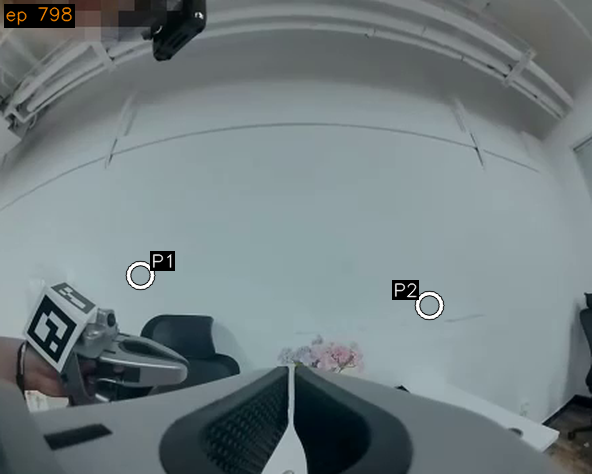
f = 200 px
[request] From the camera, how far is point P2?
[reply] 77.3 centimetres.
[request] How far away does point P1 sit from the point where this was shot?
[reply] 78.3 centimetres.
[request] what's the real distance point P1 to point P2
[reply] 131.5 centimetres.
